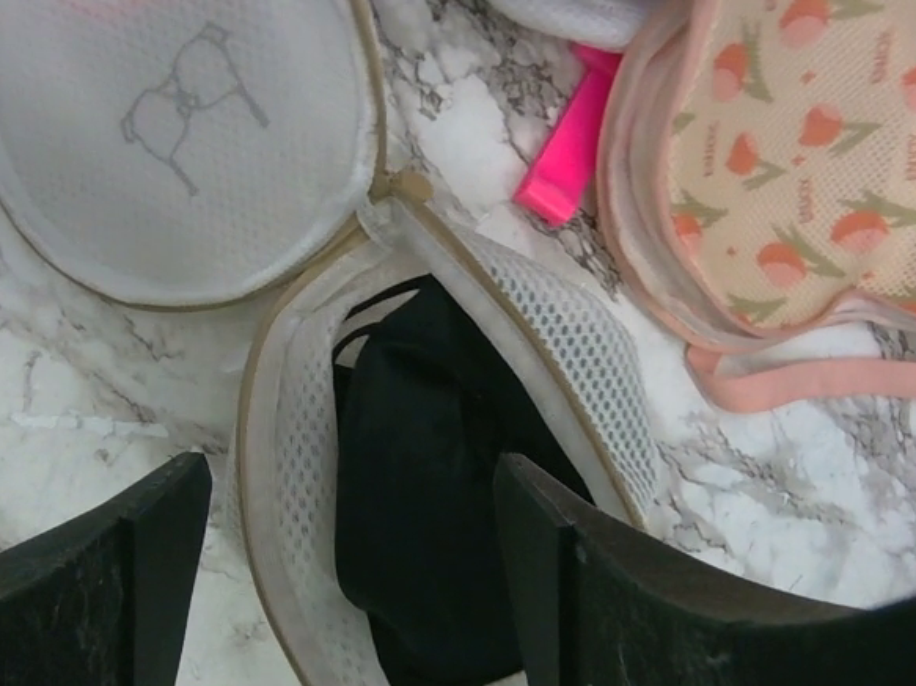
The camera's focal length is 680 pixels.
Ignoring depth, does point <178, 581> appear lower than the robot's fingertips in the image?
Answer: Yes
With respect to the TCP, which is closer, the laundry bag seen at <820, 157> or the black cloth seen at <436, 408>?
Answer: The black cloth
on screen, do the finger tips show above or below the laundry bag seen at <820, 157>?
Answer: Below
